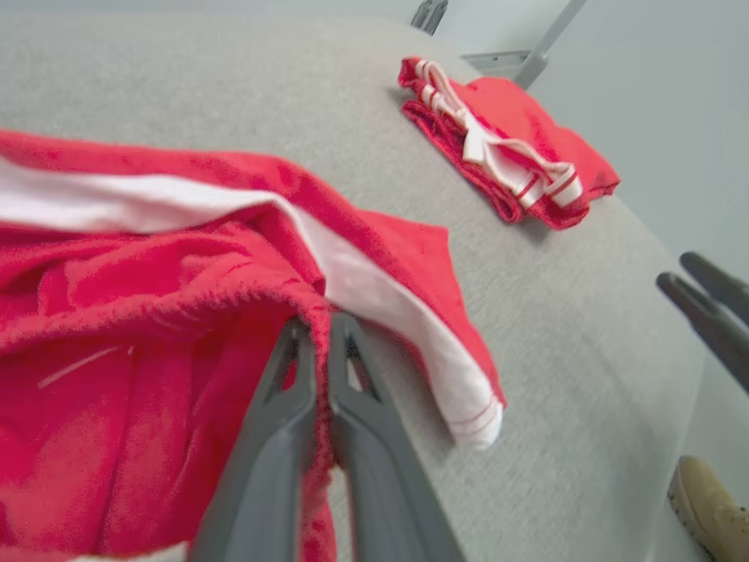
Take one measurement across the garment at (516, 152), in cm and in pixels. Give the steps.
Real size: about 17.2 cm
Edges: (423, 59), (582, 218)
Size in pixels = sqrt((582 - 423)^2 + (218 - 59)^2) = 225 px
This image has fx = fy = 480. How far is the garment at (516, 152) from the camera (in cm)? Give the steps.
Distance = focal length * real size / size in pixels = 480 * 17.2 / 225 = 36.7 cm
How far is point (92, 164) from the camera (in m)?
0.159
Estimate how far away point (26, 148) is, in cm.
15.2
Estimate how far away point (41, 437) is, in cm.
14.7
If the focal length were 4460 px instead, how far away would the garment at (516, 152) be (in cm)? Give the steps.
Distance = focal length * real size / size in pixels = 4460 * 17.2 / 225 = 340.9 cm
